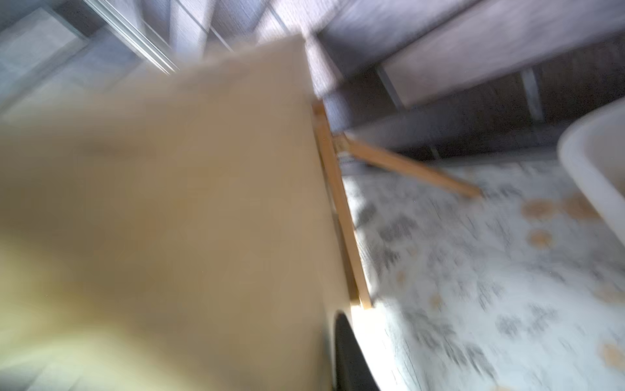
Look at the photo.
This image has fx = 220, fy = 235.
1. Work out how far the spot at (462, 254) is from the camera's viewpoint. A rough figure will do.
It's roughly 29cm from the lens.
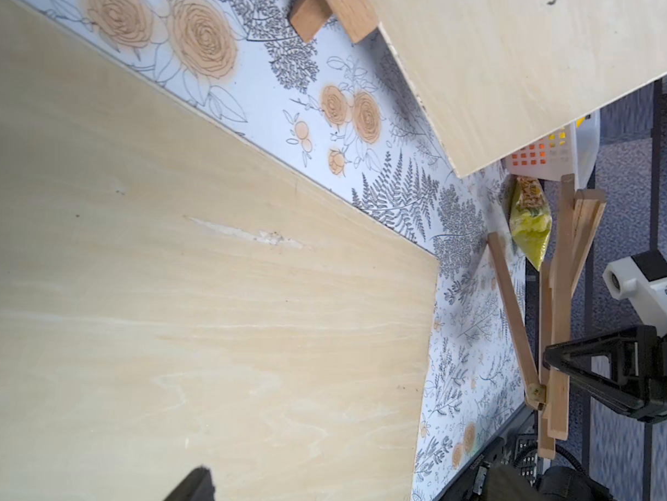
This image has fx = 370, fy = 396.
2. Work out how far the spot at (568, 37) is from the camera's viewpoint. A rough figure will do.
It's roughly 25cm from the lens.
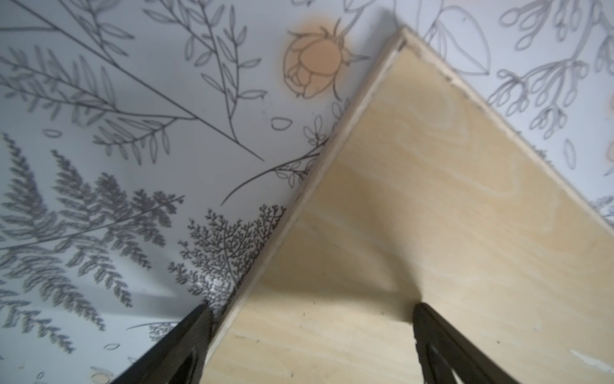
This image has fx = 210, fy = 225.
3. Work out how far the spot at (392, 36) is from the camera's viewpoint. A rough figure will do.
It's roughly 7cm from the lens.
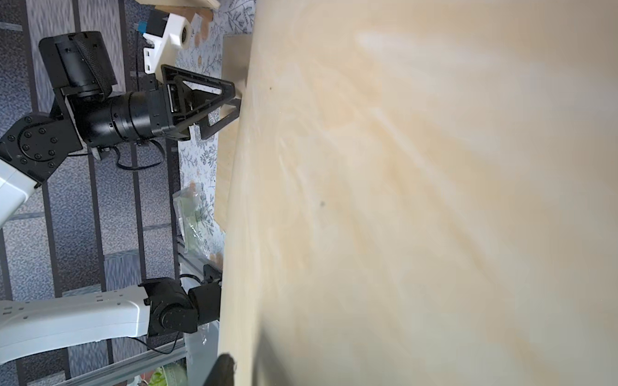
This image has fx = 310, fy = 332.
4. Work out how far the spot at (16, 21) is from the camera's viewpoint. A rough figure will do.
It's roughly 54cm from the lens.
